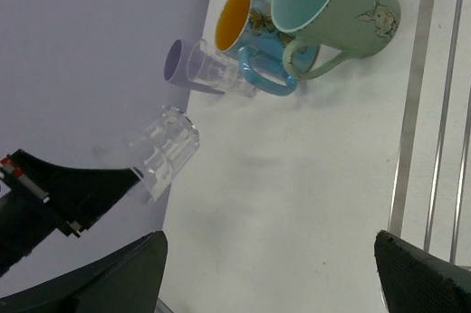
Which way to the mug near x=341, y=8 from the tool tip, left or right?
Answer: right
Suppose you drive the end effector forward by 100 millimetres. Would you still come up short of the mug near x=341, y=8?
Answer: yes
